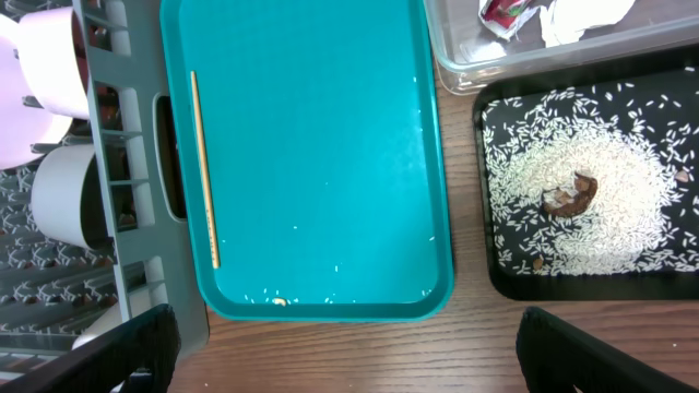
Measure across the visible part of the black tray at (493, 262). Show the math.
Real span ≈ 19.9 cm
Edges: (585, 65), (587, 299)
Apparent span = √((587 − 585)² + (299 − 65)²) = 234 px
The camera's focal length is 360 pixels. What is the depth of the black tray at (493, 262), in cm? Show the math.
Depth = focal length × real span / apparent span = 360 × 19.9 / 234 = 30.6 cm
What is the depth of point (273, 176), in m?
0.40
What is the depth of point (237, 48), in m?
0.40
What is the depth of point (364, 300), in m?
0.38
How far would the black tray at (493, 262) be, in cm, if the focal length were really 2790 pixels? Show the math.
Depth = focal length × real span / apparent span = 2790 × 19.9 / 234 = 237.3 cm
